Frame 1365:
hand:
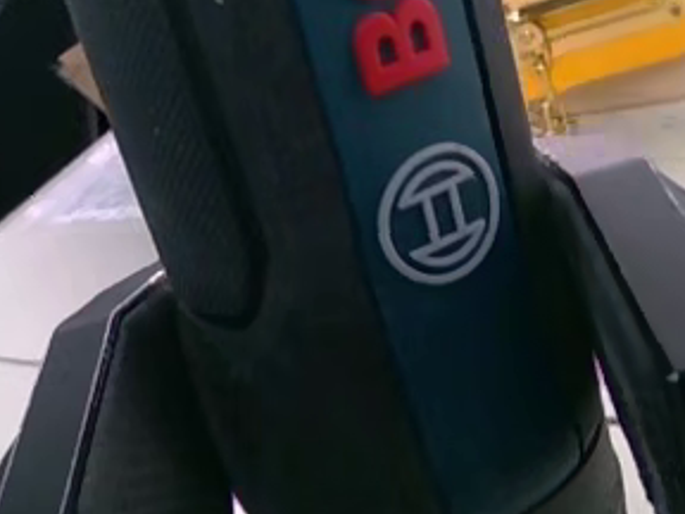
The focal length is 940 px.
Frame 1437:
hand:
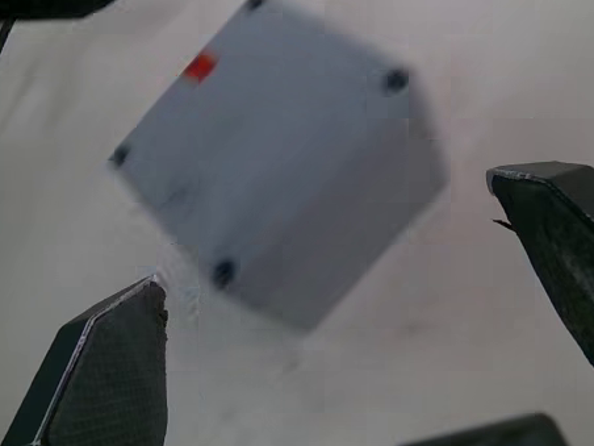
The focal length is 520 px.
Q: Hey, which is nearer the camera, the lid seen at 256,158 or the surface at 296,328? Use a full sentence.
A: Of the lid seen at 256,158 and the surface at 296,328, the one in front from the camera's view is the lid seen at 256,158.
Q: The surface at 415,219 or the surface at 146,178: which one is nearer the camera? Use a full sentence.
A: From the camera's viewpoint, the closer of the surface at 415,219 and the surface at 146,178 is the surface at 146,178.
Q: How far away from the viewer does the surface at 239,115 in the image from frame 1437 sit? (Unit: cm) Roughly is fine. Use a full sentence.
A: Seen from the camera, the surface at 239,115 in the image from frame 1437 lies at a depth of 15cm.
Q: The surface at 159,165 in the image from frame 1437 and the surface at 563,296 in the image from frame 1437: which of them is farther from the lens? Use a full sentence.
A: From the camera's viewpoint, the farther of the surface at 159,165 in the image from frame 1437 and the surface at 563,296 in the image from frame 1437 is the surface at 159,165 in the image from frame 1437.
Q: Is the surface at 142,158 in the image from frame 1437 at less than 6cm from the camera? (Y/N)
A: N
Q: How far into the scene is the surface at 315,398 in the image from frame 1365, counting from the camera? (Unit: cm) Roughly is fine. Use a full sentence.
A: The depth of the surface at 315,398 in the image from frame 1365 is 7cm.
